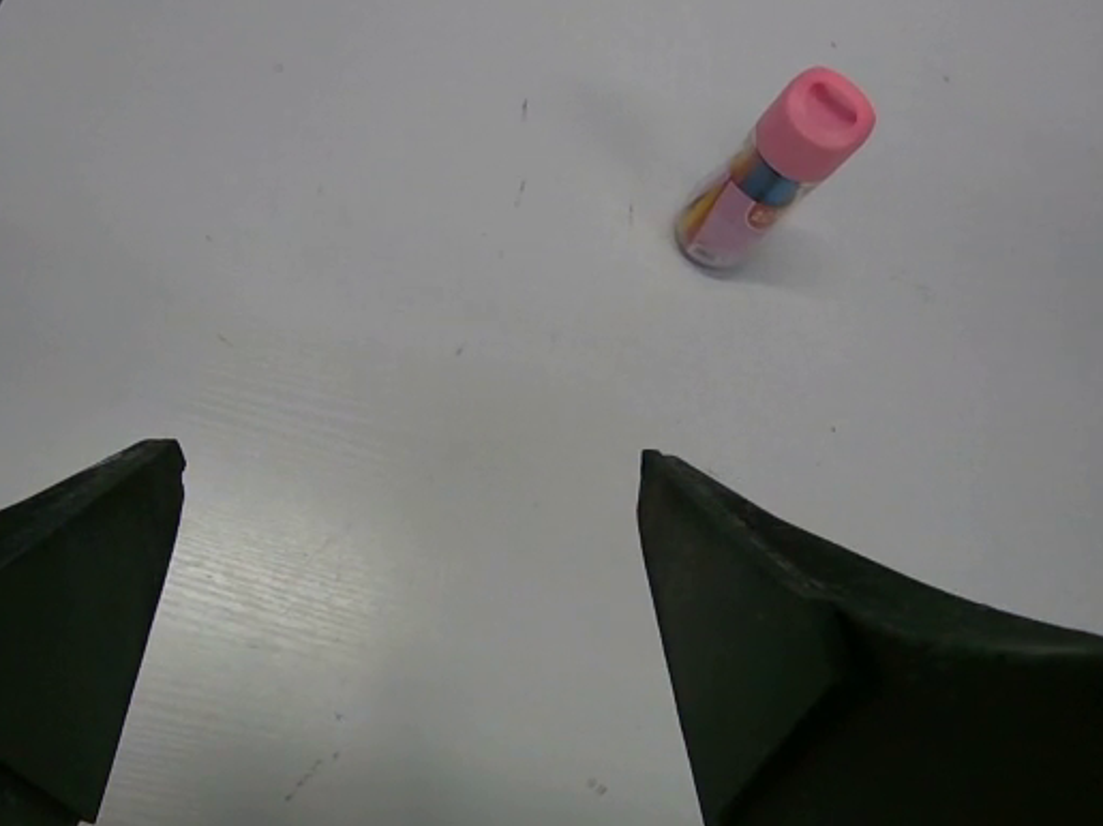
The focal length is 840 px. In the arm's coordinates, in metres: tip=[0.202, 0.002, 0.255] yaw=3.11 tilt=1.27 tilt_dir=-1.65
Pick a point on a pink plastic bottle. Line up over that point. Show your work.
Pink plastic bottle: pixel (821, 116)
Going straight down, the gripper lands at: (330, 613)
Error right in the picture ≈ 0.192 m
Error up in the picture ≈ 0.200 m
Picture right, in the arm's axes = (cos(yaw), sin(yaw)) = (cos(3.11), sin(3.11)) = (-1.000, 0.032)
Picture up, in the arm's axes = (-sin(yaw), cos(yaw)) = (-0.032, -1.000)
Move = error right * picture right + error up * picture up = 0.192 * (-1.000, 0.032) + 0.200 * (-0.032, -1.000) = (-0.198, -0.194) m
New position = tip + move = (0.202, 0.002) + (-0.198, -0.194) = (0.004, -0.192) m
Length of the move = sqrt((-0.198)^2 + (-0.194)^2) = 0.277 m
Lined up already (within 0.02 m)? 0.277 >= 0.02, so no
